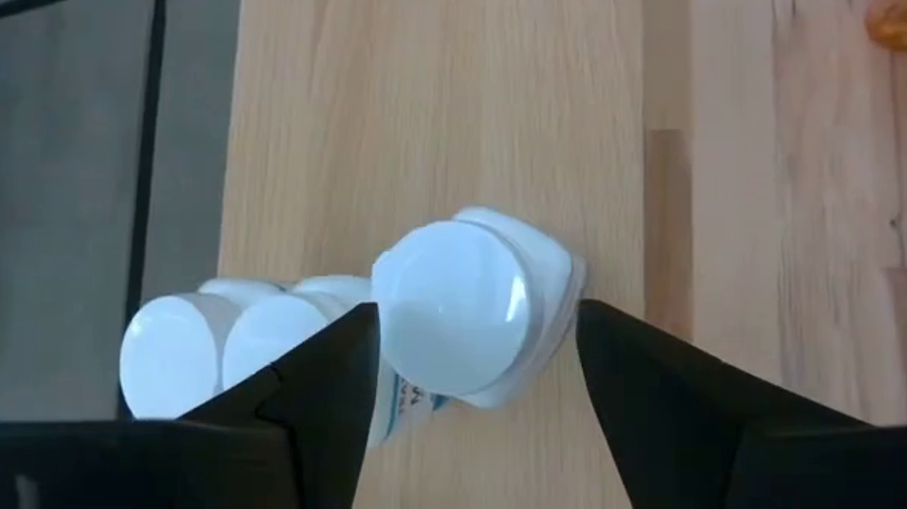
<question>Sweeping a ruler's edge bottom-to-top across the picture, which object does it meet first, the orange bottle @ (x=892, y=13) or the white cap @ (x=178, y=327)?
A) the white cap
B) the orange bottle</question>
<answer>A) the white cap</answer>
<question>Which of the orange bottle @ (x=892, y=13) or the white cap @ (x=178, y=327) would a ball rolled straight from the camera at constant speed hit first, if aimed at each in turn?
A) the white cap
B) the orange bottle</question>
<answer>A) the white cap</answer>
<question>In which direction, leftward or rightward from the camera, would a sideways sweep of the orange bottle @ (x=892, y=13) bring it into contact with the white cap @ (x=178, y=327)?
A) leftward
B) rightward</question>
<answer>A) leftward</answer>
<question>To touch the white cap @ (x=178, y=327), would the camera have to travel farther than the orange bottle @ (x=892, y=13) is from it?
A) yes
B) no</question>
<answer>B) no</answer>
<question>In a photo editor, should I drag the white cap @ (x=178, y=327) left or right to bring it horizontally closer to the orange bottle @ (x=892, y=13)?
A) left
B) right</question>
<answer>B) right</answer>
